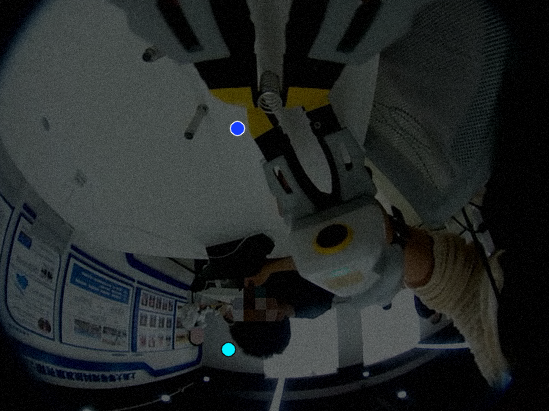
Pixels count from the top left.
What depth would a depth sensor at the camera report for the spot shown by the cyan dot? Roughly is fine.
Roughly 332 cm.
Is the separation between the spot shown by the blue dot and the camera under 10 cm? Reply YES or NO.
NO
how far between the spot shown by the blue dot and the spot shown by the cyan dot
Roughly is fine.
They're about 471 cm apart.
